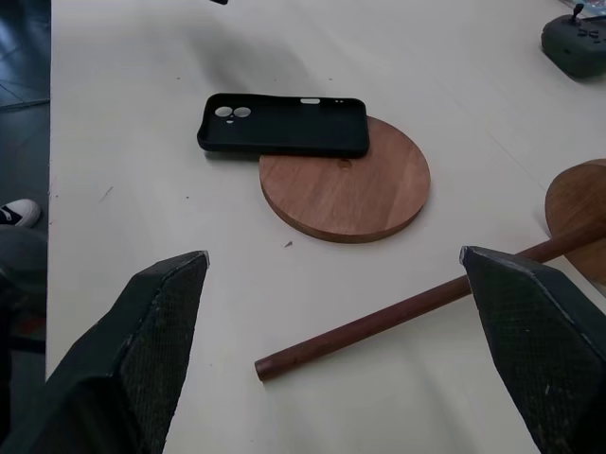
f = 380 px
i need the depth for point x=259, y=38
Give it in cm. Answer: 42.9
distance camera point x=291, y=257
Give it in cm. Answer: 27.3
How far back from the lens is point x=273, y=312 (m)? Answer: 0.248
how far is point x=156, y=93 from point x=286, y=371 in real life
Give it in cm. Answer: 29.4
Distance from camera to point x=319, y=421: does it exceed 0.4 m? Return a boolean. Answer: False
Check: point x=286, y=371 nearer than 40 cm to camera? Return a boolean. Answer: True
